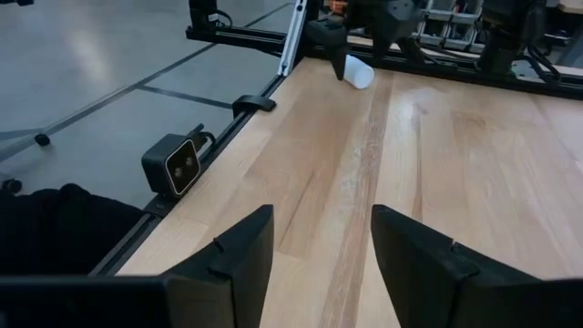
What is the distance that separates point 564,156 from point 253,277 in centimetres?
47.7

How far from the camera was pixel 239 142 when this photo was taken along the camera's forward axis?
1.224ft

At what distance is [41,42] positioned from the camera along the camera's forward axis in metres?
2.937

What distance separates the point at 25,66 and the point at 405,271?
3.457 meters

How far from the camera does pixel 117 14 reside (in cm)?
385.9

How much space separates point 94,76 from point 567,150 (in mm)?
2957

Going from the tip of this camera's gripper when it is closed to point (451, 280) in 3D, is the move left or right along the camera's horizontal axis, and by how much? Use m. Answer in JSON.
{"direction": "right", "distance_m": 0.022}

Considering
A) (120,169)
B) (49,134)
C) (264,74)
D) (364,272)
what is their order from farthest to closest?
(264,74)
(49,134)
(120,169)
(364,272)

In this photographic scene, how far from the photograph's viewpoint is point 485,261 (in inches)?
2.48

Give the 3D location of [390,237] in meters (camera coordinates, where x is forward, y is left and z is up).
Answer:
(0.087, -0.029, -0.021)

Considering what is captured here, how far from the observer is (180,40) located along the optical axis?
10.416 feet

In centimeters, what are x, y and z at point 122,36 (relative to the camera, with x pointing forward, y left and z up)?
(317.6, 185.7, 141.0)

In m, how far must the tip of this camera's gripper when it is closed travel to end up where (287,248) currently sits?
0.156

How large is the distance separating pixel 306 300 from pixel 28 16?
497.8cm

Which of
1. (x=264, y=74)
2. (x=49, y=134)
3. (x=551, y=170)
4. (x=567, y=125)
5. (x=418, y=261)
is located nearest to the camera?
(x=418, y=261)

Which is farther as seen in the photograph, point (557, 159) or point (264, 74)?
point (264, 74)

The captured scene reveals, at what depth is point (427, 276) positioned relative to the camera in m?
0.068

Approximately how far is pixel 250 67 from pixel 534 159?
8.509 ft

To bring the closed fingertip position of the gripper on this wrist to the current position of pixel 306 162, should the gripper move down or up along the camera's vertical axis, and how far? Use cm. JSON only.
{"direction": "up", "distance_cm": 2.3}

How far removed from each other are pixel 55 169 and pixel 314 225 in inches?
70.03

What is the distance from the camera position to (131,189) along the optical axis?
1.428m

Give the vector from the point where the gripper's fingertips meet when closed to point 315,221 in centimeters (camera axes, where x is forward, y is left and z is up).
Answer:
(17.1, -1.1, -3.4)

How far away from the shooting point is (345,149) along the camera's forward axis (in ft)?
1.216

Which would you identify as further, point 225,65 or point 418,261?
point 225,65

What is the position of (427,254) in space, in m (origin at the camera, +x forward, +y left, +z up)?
(0.068, -0.031, -0.020)

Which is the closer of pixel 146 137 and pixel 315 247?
pixel 315 247

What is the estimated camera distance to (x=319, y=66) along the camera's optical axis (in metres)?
0.585
